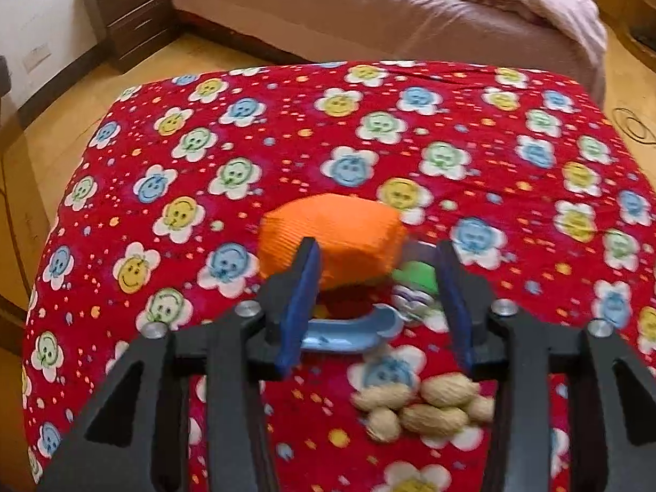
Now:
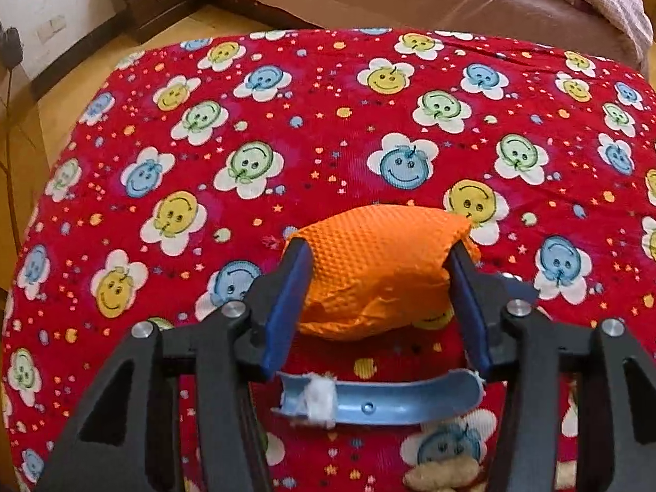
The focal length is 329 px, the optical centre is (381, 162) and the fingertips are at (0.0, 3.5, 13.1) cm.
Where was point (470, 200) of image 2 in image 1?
[399, 193]
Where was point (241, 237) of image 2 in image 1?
[231, 226]
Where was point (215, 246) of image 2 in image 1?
[211, 234]
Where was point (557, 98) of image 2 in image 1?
[483, 110]
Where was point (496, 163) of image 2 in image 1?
[422, 165]
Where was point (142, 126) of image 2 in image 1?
[147, 148]
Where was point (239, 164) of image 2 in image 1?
[227, 174]
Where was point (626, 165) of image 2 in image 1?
[546, 160]
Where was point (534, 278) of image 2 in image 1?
[451, 248]
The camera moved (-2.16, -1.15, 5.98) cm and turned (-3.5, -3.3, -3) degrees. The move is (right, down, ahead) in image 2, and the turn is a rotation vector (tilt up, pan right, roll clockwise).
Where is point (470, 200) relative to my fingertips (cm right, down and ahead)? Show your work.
Match in image 1: (399, 193)
Lens distortion: small
With the camera's turn undone = (399, 193) rotated by (3.5, 3.3, 3) degrees = (417, 174)
Shift in x = 417 - 470 = -53 px
Pixels from centre = 417 - 381 = 36 px
Depth = (focal length * move right - pixels from centre * move ahead) / shift = (329 * (-2.16) - 36 * 5.98) / (-53) = (-710.64 - 215.28) / (-53) = -925.92 / (-53) = 17.5 cm
Right of the camera = (x - centre x) * depth / focal length = (470 - 381) * 17.5 / 329 = 4.7 cm
Down from the camera = (y - centre y) * depth / focal length = (200 - 162) * 17.5 / 329 = 2.0 cm
Offset = (right, down, depth) - fingertips = (4.7, 2.0, 17.5) - (0.0, 3.5, 13.1) = (4.7, -1.5, 4.4) cm
Between the fingers? no
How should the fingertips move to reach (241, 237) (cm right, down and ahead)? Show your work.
Match in image 1: (231, 226)
Lens distortion: large, but it has little effect on this depth
With the camera's turn undone = (231, 226) rotated by (3.5, 3.3, 3) degrees = (252, 197)
Shift in y = 197 - 237 = -40 px
Pixels from centre = 197 - 162 = 35 px
Depth = (focal length * move down - pixels from centre * move ahead) / shift = (329 * (-1.15) - 35 * 5.98) / (-40) = (-378.35 - 209.3) / (-40) = -587.65 / (-40) = 14.7 cm
Right of the camera ≈ -6.8 cm
Down from the camera ≈ 3.7 cm
Offset = (right, down, depth) - fingertips = (-6.8, 3.7, 14.7) - (0.0, 3.5, 13.1) = (-6.8, 0.2, 1.6) cm
Between the fingers? no
